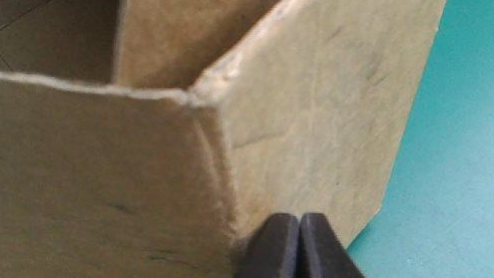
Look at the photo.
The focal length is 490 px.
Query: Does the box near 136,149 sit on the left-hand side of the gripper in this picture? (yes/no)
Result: yes
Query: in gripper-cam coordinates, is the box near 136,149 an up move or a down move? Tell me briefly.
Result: Nudge it up.
